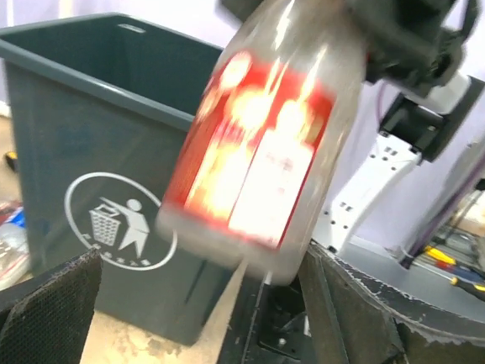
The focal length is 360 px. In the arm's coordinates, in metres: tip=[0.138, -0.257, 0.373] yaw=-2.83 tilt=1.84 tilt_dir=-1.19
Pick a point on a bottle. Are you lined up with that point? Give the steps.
Bottle: at (254, 148)
Going straight down, the gripper lands at: (206, 250)
Error right in the picture ≈ 0.004 m
Error up in the picture ≈ -0.009 m, ignoring height (the point only appears above the landing spot because of the viewpoint)
Picture right, in the arm's axes = (cos(yaw), sin(yaw)) = (cos(-2.83), sin(-2.83)) = (-0.952, -0.307)
Picture up, in the arm's axes = (-sin(yaw), cos(yaw)) = (0.307, -0.952)
Move = error right · picture right + error up · picture up = 0.004 · (-0.952, -0.307) + (-0.009) · (0.307, -0.952) = (-0.007, 0.007) m
New position = tip + move = (0.138, -0.257) + (-0.007, 0.007) = (0.131, -0.250) m
Length of the move = √((-0.007)² + 0.007²) = 0.010 m
Lined up (within 0.02 m)? 0.010 < 0.02, so yes
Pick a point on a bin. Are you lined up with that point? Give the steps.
Bin: at (108, 114)
Going straight down, the gripper lands at: (206, 250)
Error right in the picture ≈ -0.087 m
Error up in the picture ≈ 0.195 m
Picture right, in the arm's axes = (cos(yaw), sin(yaw)) = (cos(-2.83), sin(-2.83)) = (-0.952, -0.307)
Picture up, in the arm's axes = (-sin(yaw), cos(yaw)) = (0.307, -0.952)
Move = error right · picture right + error up · picture up = -0.087 · (-0.952, -0.307) + 0.195 · (0.307, -0.952) = (0.143, -0.159) m
New position = tip + move = (0.138, -0.257) + (0.143, -0.159) = (0.281, -0.416) m
Length of the move = √(0.143² + (-0.159)²) = 0.214 m
Lined up (within 0.02 m)? 0.214 ≥ 0.02, so no
